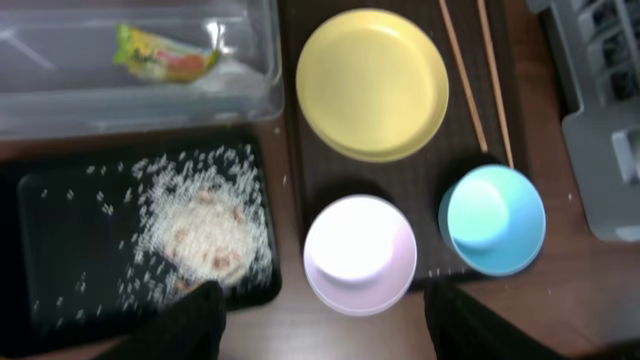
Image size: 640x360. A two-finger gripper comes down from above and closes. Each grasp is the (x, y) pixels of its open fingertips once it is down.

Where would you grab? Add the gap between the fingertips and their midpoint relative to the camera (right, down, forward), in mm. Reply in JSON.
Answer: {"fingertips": [[480, 160], [480, 216]], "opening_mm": 68, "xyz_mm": [191, 9, 392]}

